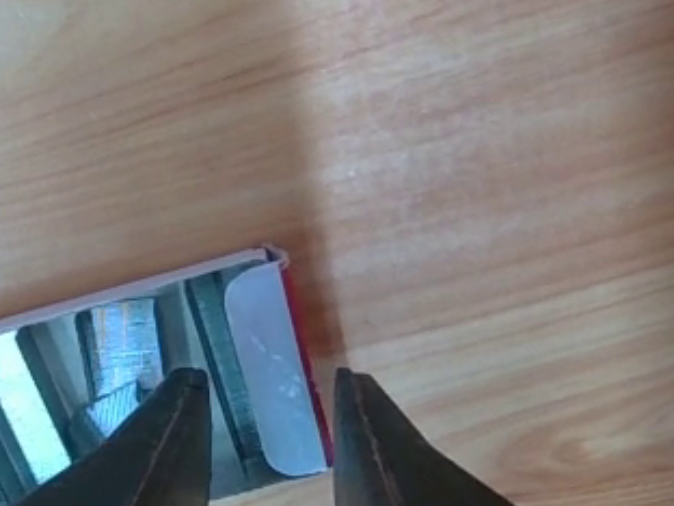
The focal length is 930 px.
closer to viewer the point at (x=357, y=414) vs the point at (x=435, y=284):
The point at (x=357, y=414).
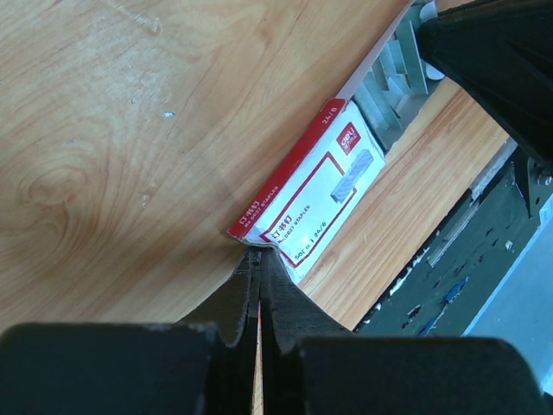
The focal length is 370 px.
closer to viewer the point at (x=118, y=219) vs the point at (x=61, y=43):
The point at (x=61, y=43).
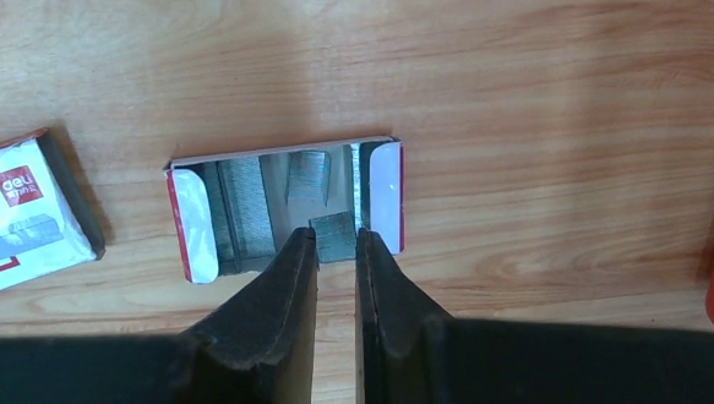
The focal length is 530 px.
closer to viewer the point at (x=663, y=159) vs the point at (x=21, y=272):
The point at (x=21, y=272).
